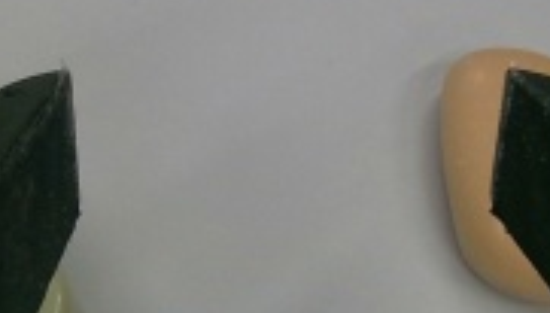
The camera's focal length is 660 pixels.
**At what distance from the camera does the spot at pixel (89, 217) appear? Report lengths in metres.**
~0.208 metres

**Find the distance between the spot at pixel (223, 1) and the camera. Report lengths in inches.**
~10.4 inches

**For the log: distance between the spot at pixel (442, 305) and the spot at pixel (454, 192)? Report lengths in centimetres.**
~3.4 centimetres

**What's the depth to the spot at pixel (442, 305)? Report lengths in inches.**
~8.2 inches

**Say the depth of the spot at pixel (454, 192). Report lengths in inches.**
~8.3 inches

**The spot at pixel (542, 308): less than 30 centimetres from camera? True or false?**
True

